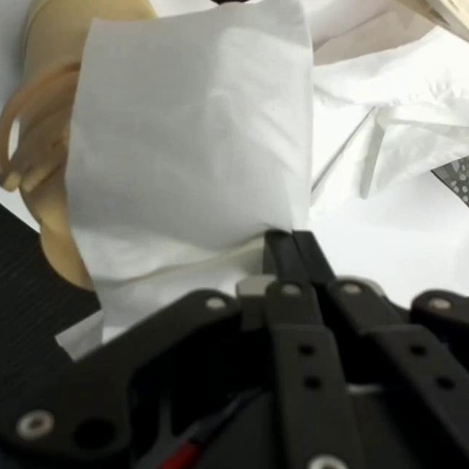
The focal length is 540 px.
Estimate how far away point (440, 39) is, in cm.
39.0
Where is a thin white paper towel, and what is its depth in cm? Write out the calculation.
Position in the image: (187, 170)
Edge pixels: (66, 185), (310, 141)
Size in the image = √((310 - 66)² + (185 - 141)²) = 248 px
Real size ≈ 7.8 cm
Depth = focal length × real size / size in the image = 540 × 7.8 / 248 = 17.0 cm
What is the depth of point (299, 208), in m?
0.17
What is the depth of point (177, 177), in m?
0.17
